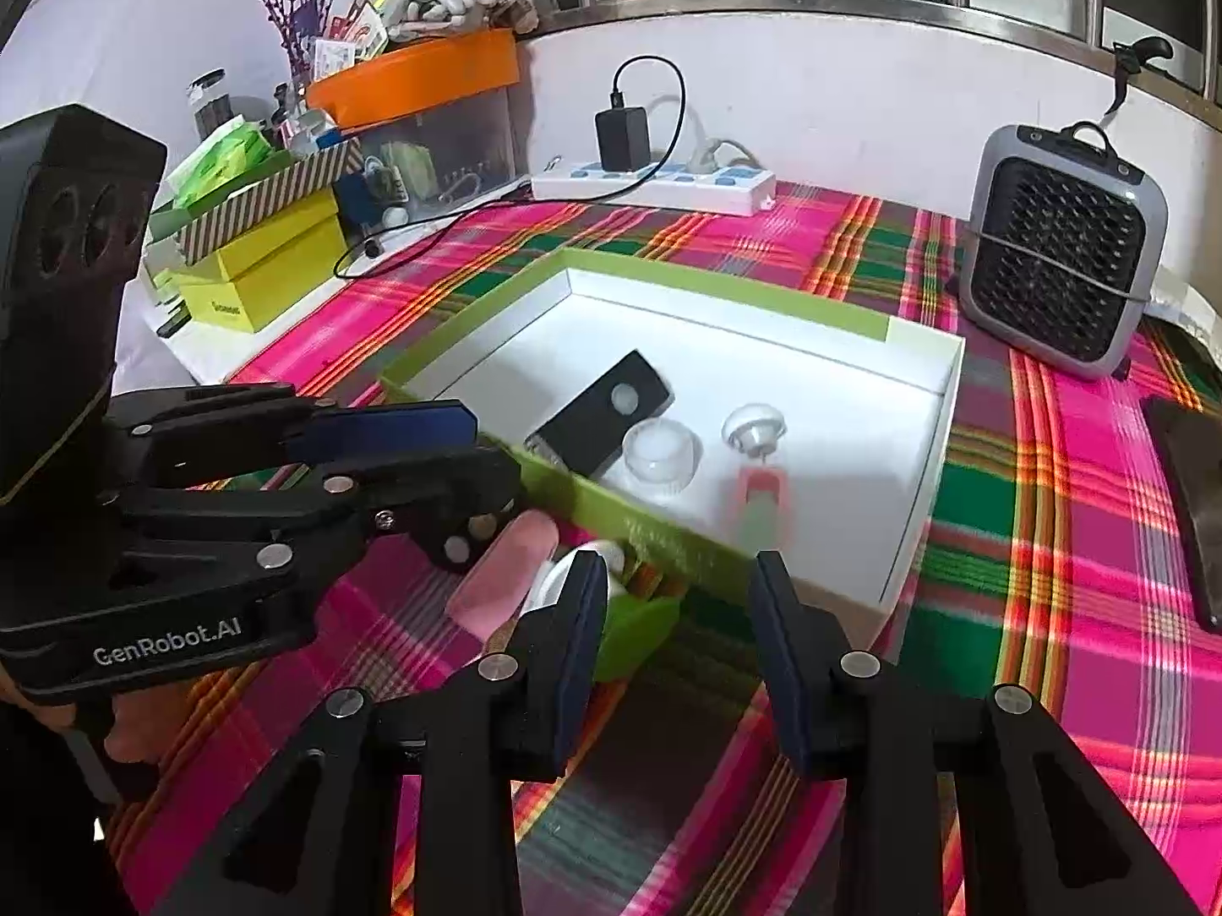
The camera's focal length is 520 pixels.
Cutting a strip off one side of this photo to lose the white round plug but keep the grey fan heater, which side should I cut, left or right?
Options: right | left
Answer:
left
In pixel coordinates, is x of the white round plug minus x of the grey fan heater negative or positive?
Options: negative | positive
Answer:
negative
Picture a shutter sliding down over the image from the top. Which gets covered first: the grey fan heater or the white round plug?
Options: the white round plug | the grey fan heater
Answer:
the grey fan heater
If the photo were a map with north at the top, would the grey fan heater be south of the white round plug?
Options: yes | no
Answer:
no
